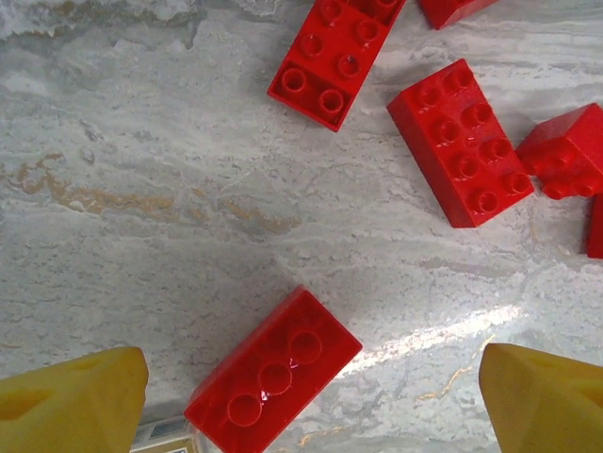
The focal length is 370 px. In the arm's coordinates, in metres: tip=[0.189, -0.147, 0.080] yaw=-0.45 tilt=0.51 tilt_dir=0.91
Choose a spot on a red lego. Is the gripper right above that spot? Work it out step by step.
Red lego: pixel (443, 115)
Spot straight below the gripper: (296, 326)
Offset right in the picture ≈ 0.060 m
Offset up in the picture ≈ 0.083 m
Picture right, in the arm's axes = (cos(yaw), sin(yaw)) = (cos(-0.45), sin(-0.45)) = (0.900, -0.435)
Picture up, in the arm's axes = (-sin(yaw), cos(yaw)) = (0.435, 0.900)
Move = offset right · picture right + offset up · picture up = 0.060 · (0.900, -0.435) + 0.083 · (0.435, 0.900) = (0.090, 0.049) m
New position = tip + move = (0.189, -0.147) + (0.090, 0.049) = (0.279, -0.098) m
Distance to move = √(0.090² + 0.049²) = 0.102 m
Lined up (within 0.02 m)? 0.102 ≥ 0.02, so no
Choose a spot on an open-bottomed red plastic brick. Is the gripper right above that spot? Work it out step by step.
Open-bottomed red plastic brick: pixel (443, 13)
Spot straight below the gripper: (296, 326)
Offset right in the picture ≈ 0.063 m
Offset up in the picture ≈ 0.129 m
Picture right, in the arm's axes = (cos(yaw), sin(yaw)) = (cos(-0.45), sin(-0.45)) = (0.900, -0.435)
Picture up, in the arm's axes = (-sin(yaw), cos(yaw)) = (0.435, 0.900)
Move = offset right · picture right + offset up · picture up = 0.063 · (0.900, -0.435) + 0.129 · (0.435, 0.900) = (0.113, 0.089) m
New position = tip + move = (0.189, -0.147) + (0.113, 0.089) = (0.302, -0.058) m
Distance to move = √(0.113² + 0.089²) = 0.144 m
Lined up (within 0.02 m)? 0.144 ≥ 0.02, so no
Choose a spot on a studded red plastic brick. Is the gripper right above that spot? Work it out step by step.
Studded red plastic brick: pixel (325, 66)
Spot straight below the gripper: (296, 326)
Offset right in the picture ≈ 0.012 m
Offset up in the picture ≈ 0.100 m
Picture right, in the arm's axes = (cos(yaw), sin(yaw)) = (cos(-0.45), sin(-0.45)) = (0.900, -0.435)
Picture up, in the arm's axes = (-sin(yaw), cos(yaw)) = (0.435, 0.900)
Move = offset right · picture right + offset up · picture up = 0.012 · (0.900, -0.435) + 0.100 · (0.435, 0.900) = (0.054, 0.085) m
New position = tip + move = (0.189, -0.147) + (0.054, 0.085) = (0.243, -0.062) m
Distance to move = √(0.054² + 0.085²) = 0.101 m
Lined up (within 0.02 m)? 0.101 ≥ 0.02, so no
